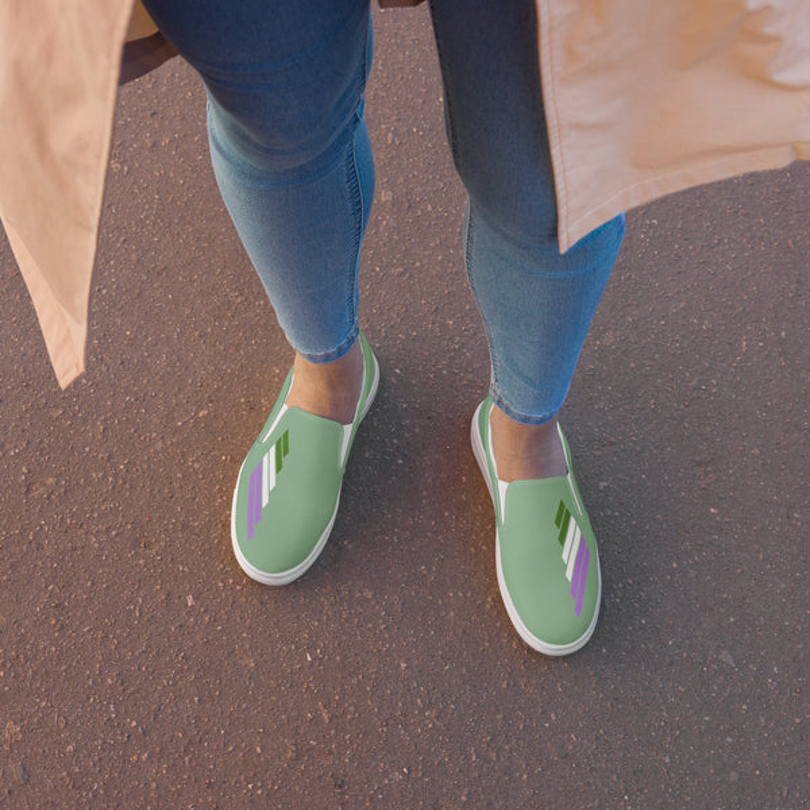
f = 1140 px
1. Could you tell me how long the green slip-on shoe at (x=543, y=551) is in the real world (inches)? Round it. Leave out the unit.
10
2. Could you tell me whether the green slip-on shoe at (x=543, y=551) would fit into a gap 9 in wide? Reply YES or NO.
YES
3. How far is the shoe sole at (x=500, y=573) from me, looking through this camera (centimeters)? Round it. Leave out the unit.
110
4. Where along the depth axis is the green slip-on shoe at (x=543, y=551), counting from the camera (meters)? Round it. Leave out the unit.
1.08
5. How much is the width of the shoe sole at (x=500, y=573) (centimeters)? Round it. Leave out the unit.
9
